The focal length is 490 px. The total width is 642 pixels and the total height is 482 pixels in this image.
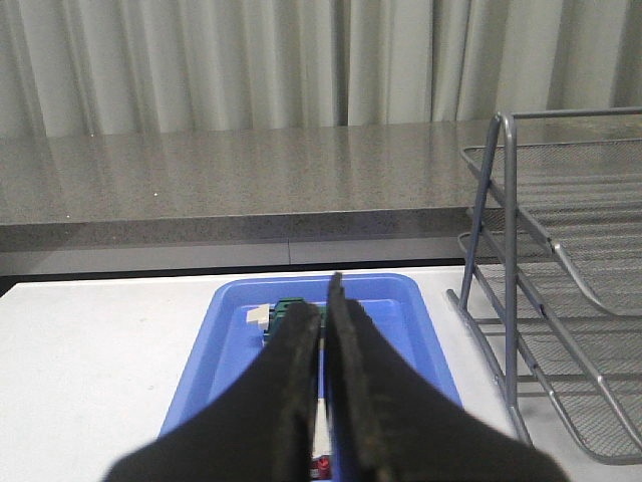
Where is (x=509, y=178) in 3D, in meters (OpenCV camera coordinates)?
(0.159, -0.034, 0.419)

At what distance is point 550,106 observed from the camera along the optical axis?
4.085ft

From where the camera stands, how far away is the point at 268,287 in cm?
65.1

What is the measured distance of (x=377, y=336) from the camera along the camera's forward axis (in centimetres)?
9.6

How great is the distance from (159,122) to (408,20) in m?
0.642

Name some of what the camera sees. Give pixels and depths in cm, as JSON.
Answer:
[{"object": "blue tray", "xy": [422, 320], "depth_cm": 55.8}, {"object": "rack", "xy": [542, 301], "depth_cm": 39.1}]

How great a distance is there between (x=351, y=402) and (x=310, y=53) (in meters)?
1.186

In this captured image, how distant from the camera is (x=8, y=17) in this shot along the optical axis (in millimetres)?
1183

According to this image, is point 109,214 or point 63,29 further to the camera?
point 63,29

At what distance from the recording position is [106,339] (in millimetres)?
601

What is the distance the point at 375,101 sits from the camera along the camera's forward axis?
123.2cm

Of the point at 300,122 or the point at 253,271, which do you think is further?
the point at 300,122

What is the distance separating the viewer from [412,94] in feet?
3.940

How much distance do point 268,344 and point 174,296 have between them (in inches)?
24.68

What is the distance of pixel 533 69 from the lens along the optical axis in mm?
1195

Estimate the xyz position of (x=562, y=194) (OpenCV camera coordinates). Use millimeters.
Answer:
(266, -27, 548)

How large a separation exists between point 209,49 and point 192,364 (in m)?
0.857

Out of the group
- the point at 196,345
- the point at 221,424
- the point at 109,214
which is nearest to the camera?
the point at 221,424
